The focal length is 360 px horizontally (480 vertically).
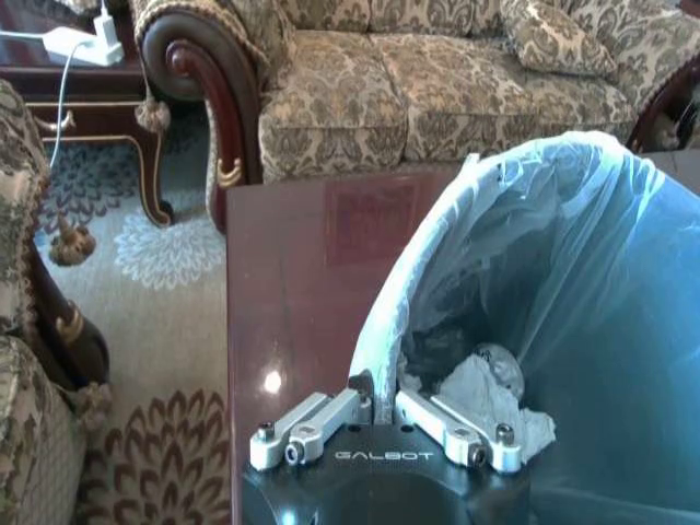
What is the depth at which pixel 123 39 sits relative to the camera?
1116 millimetres

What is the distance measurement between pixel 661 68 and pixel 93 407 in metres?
2.214

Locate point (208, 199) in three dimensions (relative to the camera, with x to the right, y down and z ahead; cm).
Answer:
(-54.5, -18.6, 130.7)

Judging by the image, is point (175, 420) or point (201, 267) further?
point (201, 267)

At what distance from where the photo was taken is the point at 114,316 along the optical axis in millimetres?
1183

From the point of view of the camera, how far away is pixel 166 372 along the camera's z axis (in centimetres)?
109.8

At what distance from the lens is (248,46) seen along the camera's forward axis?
3.660 ft

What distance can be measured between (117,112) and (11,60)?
0.265m

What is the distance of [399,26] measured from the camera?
163.8 cm

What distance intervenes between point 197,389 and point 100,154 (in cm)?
105.3

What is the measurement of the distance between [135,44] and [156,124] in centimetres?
21.1

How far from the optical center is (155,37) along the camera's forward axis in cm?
98.8

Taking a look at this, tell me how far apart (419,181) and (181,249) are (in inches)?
37.29

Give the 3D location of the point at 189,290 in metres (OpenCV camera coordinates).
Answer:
(-0.591, 0.063, 1.259)

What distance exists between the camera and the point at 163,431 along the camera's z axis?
1009 mm

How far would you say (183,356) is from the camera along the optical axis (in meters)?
1.131

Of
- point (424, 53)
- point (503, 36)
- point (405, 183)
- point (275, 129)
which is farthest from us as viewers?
point (503, 36)

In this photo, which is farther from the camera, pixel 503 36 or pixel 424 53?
pixel 503 36

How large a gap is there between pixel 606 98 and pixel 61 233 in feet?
6.477

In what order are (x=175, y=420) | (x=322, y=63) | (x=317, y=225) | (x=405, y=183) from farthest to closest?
(x=322, y=63) → (x=175, y=420) → (x=405, y=183) → (x=317, y=225)

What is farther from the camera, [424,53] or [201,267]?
[424,53]

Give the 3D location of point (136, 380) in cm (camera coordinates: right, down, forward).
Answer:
(-67.4, 26.1, 107.8)

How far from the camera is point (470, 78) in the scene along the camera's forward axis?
1.406 m
